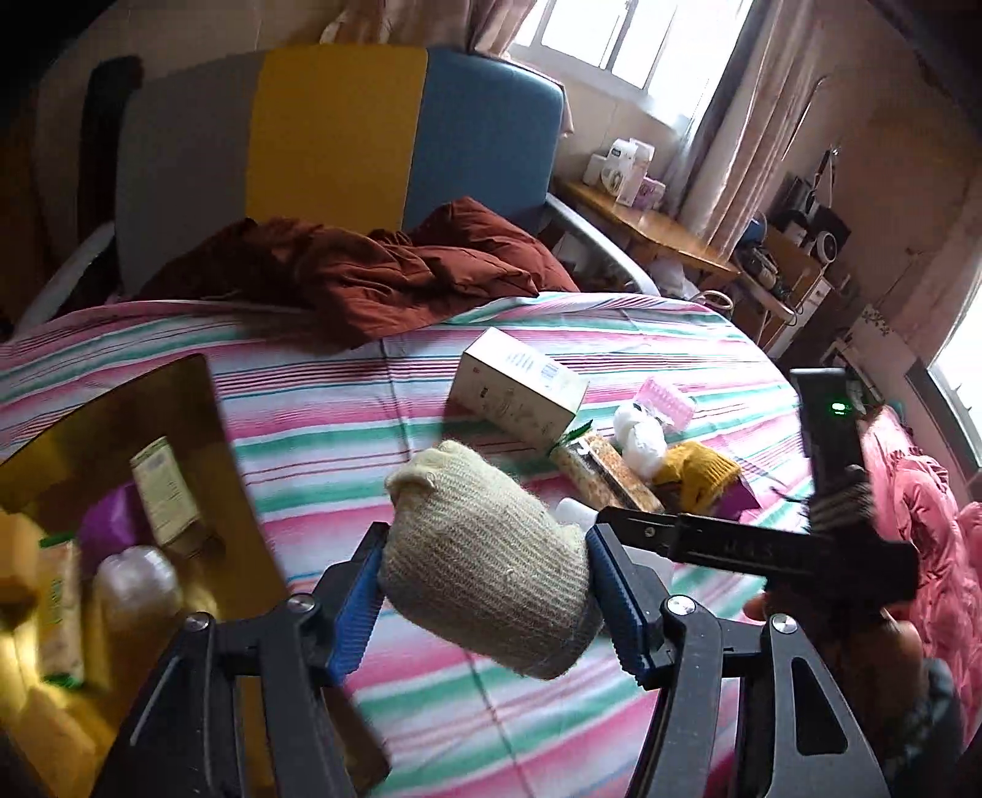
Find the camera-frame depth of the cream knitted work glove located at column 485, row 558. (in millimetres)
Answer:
90
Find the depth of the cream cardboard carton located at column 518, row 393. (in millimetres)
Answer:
285
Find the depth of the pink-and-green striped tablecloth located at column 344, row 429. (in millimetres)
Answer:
267
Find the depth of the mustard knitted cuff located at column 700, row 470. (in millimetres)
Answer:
276
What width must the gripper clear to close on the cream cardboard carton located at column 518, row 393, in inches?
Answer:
3.8
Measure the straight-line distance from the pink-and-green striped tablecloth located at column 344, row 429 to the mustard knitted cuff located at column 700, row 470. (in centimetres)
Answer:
28.5
